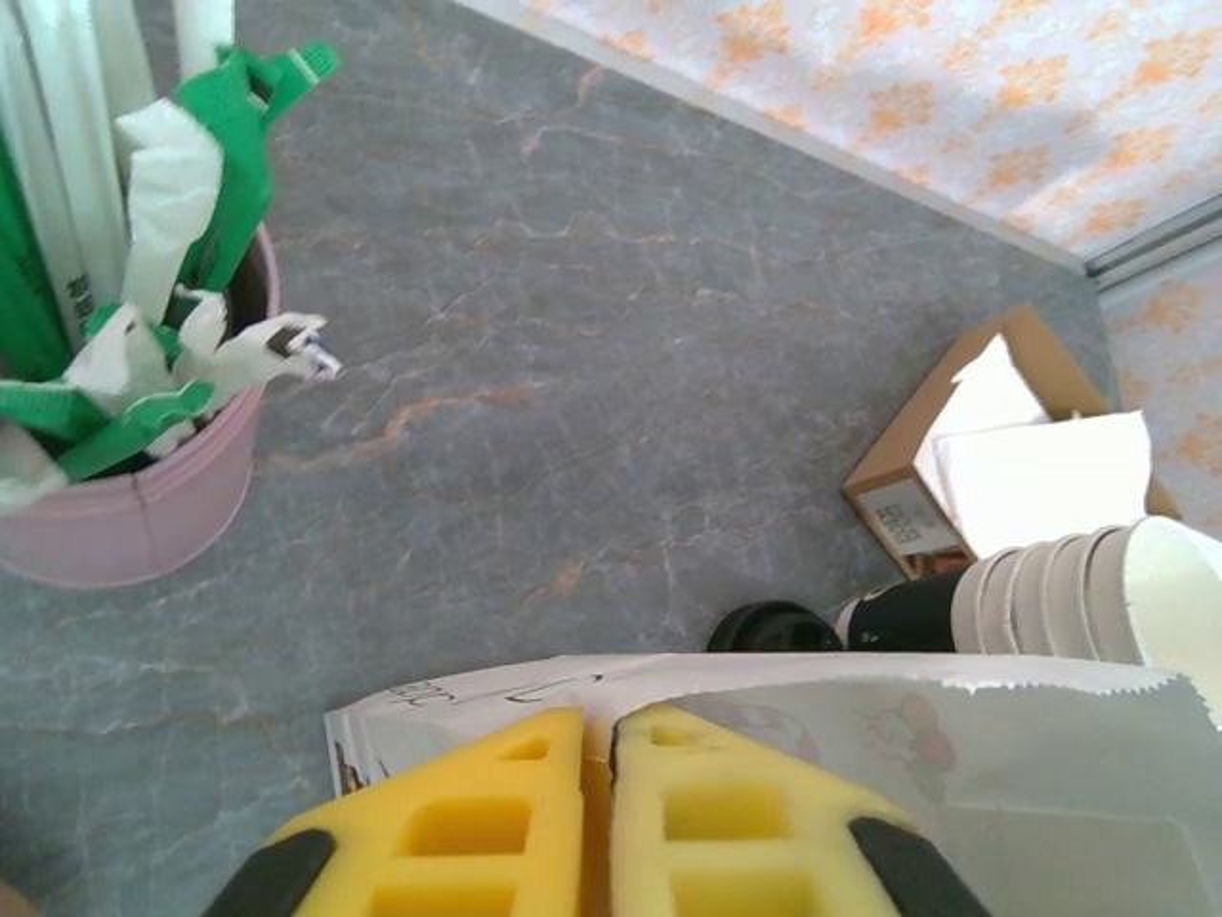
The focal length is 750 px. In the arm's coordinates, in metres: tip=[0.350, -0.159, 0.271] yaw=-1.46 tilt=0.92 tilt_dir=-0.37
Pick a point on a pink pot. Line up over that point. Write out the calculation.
Pink pot: pixel (125, 530)
Spot straight below the gripper: (299, 726)
Offset right in the picture: about -0.067 m
Offset up in the picture: about 0.052 m
Picture right, in the arm's axes = (cos(yaw), sin(yaw)) = (cos(-1.46), sin(-1.46)) = (0.111, -0.994)
Picture up, in the arm's axes = (-sin(yaw), cos(yaw)) = (0.994, 0.111)
Move = offset right * picture right + offset up * picture up = -0.067 * (0.111, -0.994) + 0.052 * (0.994, 0.111) = (0.044, 0.072) m
Target = tip + move = (0.350, -0.159) + (0.044, 0.072) = (0.394, -0.087) m
Length of the move = sqrt(0.044^2 + 0.072^2) = 0.084 m
Lined up already (within 0.02 m)? 0.084 >= 0.02, so no
